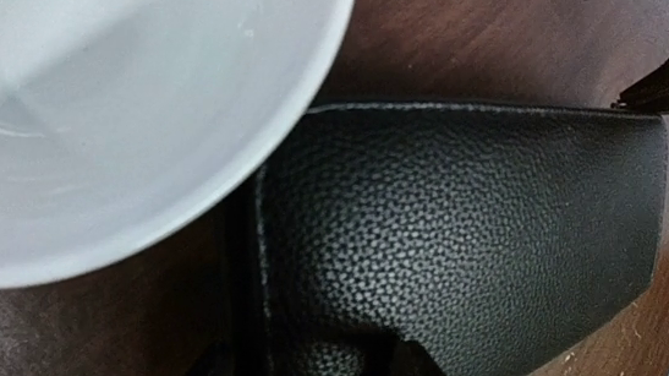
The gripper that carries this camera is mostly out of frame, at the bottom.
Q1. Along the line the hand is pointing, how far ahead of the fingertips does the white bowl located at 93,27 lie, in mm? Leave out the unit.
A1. 40

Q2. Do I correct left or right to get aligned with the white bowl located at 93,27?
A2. left

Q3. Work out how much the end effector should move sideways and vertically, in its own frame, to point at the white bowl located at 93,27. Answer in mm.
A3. left: 61, up: 76

